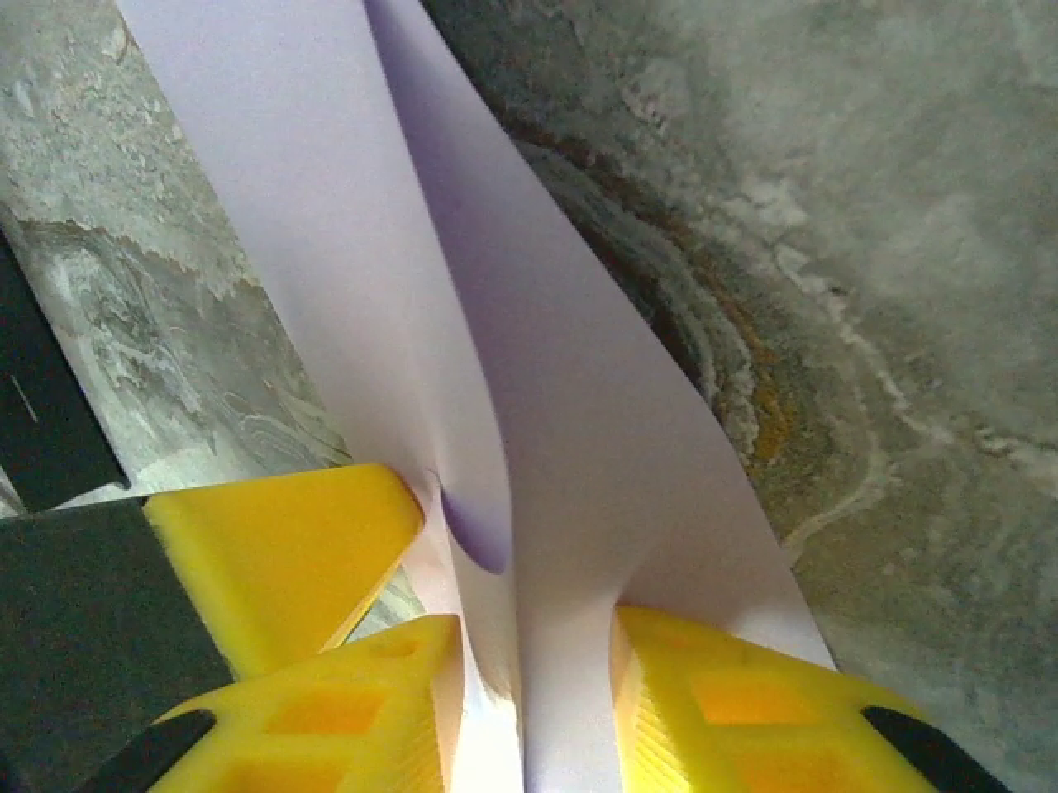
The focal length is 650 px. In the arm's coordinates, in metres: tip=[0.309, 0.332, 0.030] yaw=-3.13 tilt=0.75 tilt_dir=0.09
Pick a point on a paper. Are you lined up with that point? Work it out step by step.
Paper: at (480, 359)
Going straight down, the gripper lands at: (566, 617)
Offset right in the image ≈ -0.016 m
Offset up in the image ≈ 0.038 m
Image right, in the arm's axes = (cos(yaw), sin(yaw)) = (cos(-3.13), sin(-3.13)) = (-1.000, -0.012)
Image up, in the arm's axes = (-sin(yaw), cos(yaw)) = (0.012, -1.000)
Move = offset right × image right + offset up × image up = -0.016 × (-1.000, -0.012) + 0.038 × (0.012, -1.000) = (0.016, -0.038) m
Goal = tip + move = (0.309, 0.332) + (0.016, -0.038) = (0.325, 0.294) m
Length of the move = √(0.016² + (-0.038)²) = 0.041 m
Lined up (within 0.02 m)? 0.041 ≥ 0.02, so no
